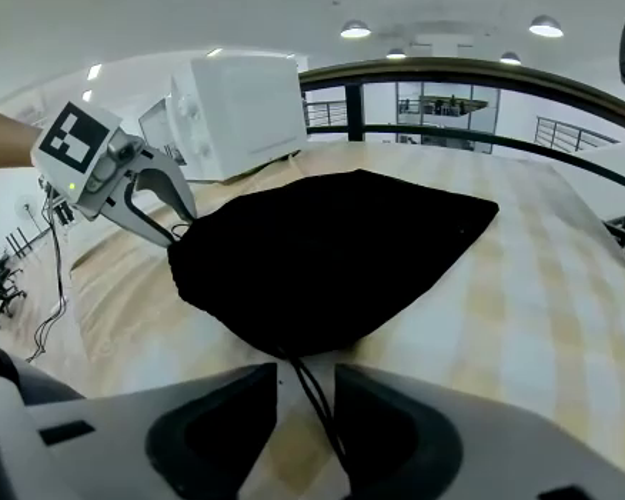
distance from camera to the bag seen at <330, 256> = 7.0 inches
depth margin the point at <300, 113> over the point at <380, 370> = 16.3 inches
larger camera distance the point at <437, 352> or the point at <200, 170> = the point at <200, 170>
the point at <323, 109> camera distance = 200.0 inches
distance the point at <200, 170> to the point at <300, 113> = 11.8 inches
deeper object, the point at <130, 286> vs the point at <495, 349> = the point at <130, 286>
spatial distance the point at <495, 349> to the bag seen at <330, 256> = 5.3 inches
